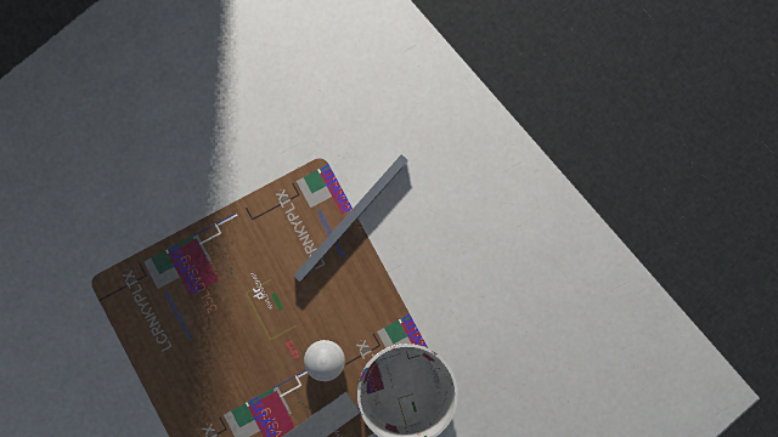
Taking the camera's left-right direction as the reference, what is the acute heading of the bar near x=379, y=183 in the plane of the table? ~49 degrees.
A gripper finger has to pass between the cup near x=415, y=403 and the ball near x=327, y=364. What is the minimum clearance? ~2.0 cm.
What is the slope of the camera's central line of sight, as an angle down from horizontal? ~84 degrees.
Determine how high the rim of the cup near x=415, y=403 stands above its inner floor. ~8.9 cm.
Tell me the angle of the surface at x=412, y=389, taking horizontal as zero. ~0 degrees.
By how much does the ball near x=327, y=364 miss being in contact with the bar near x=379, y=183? ~6.0 cm.
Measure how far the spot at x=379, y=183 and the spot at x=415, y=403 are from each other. ~21.9 cm.
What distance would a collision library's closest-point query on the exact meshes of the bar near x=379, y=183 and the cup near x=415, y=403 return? ~10.4 cm.
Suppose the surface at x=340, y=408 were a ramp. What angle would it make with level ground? ~0 degrees.
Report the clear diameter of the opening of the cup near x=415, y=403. ~8.6 cm.
